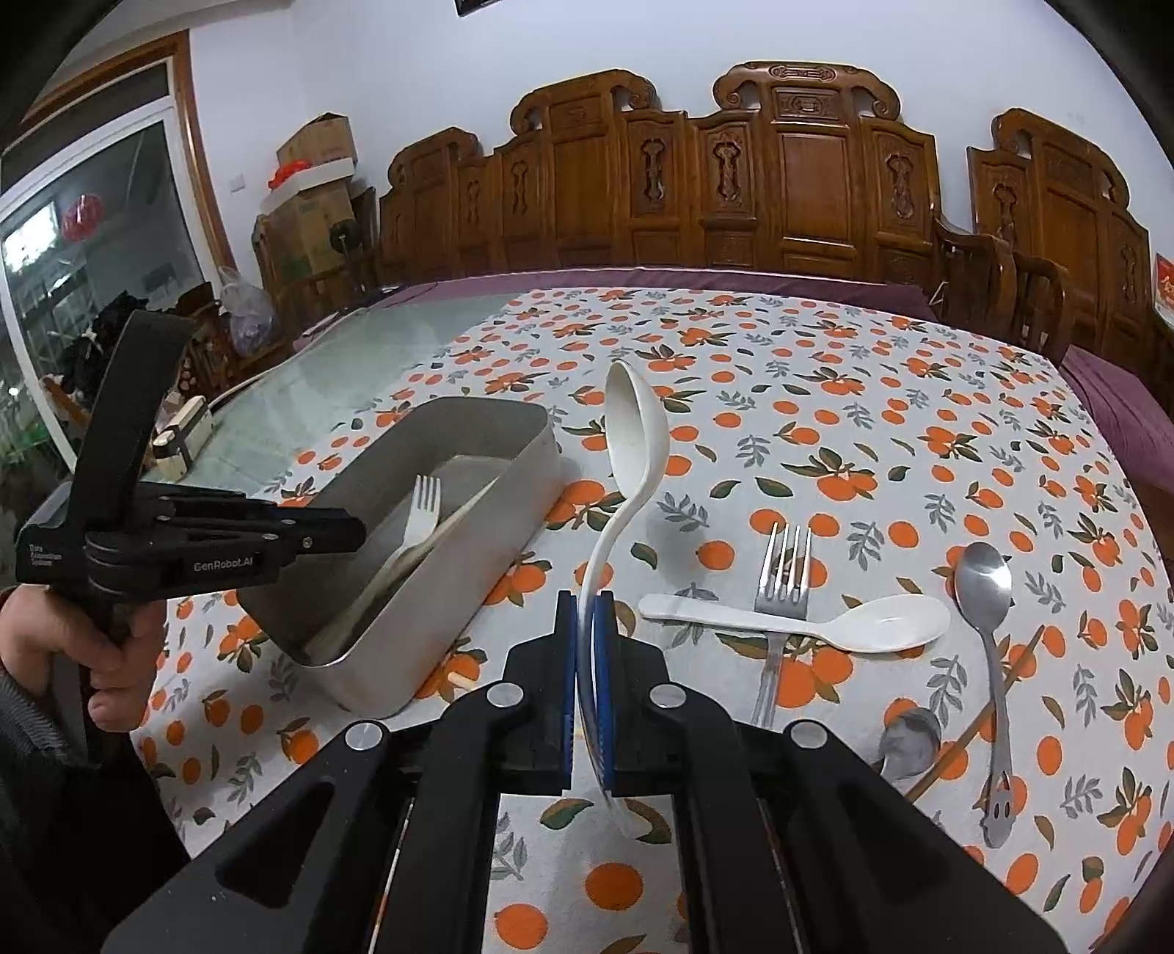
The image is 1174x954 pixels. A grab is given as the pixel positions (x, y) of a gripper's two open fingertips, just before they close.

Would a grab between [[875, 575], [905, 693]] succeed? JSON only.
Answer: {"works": true}

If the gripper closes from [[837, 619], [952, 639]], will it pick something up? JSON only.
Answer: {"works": false, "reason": "slips"}

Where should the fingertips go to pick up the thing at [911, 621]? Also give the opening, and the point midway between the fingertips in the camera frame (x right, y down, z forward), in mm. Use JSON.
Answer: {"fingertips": [[868, 572], [910, 698]], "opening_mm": 75, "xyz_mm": [148, 65, 175]}

